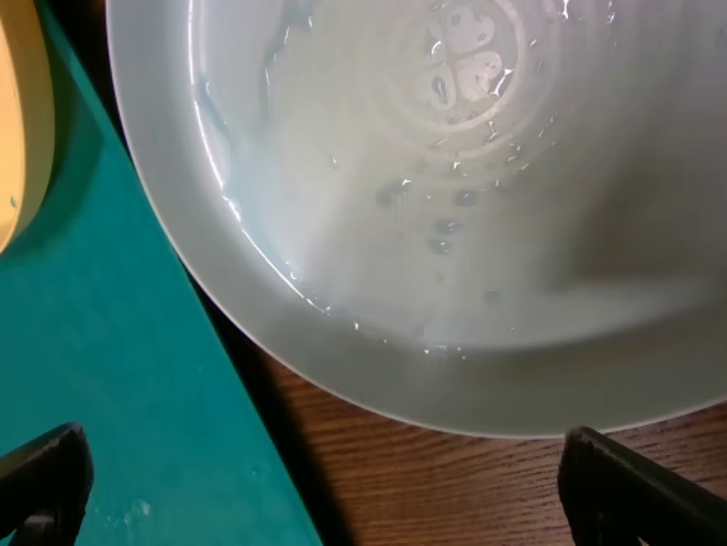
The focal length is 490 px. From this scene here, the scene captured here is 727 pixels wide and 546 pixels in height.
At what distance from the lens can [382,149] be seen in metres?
0.140

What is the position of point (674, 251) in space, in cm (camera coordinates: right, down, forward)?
(7.4, -0.5, 12.3)

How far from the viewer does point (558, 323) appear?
13.7cm

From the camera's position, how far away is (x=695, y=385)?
0.119 m

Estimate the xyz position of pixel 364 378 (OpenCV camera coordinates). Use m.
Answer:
(0.000, 0.032, 0.151)

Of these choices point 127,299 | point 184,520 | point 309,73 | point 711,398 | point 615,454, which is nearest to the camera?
point 615,454

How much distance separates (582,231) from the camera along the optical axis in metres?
0.129

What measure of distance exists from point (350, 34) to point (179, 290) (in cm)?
10.8

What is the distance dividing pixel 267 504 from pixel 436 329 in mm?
108

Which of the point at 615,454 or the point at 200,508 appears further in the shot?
the point at 200,508

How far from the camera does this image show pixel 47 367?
22.6 cm

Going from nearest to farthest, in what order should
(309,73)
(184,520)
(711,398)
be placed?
(711,398), (309,73), (184,520)

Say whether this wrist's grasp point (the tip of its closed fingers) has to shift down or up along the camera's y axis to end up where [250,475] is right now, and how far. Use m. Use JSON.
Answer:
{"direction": "down", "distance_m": 0.047}

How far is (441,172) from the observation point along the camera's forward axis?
5.37 inches

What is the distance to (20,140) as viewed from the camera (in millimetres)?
158

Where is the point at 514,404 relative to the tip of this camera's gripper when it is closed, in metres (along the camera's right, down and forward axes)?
(0.049, 0.002, 0.044)

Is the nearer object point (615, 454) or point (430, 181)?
point (615, 454)

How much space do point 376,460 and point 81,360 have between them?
0.142 meters

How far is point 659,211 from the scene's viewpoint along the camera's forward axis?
12.2cm

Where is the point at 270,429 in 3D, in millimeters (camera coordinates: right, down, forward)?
(-36, 60, 187)

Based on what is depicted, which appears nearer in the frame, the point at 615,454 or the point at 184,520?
the point at 615,454

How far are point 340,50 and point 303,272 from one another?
0.218 feet

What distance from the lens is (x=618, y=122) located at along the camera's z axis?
0.119m

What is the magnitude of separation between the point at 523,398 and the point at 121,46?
148mm

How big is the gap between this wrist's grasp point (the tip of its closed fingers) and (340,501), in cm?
10.5

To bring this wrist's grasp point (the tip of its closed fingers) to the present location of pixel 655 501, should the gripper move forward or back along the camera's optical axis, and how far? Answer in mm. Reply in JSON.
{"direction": "back", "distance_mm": 22}
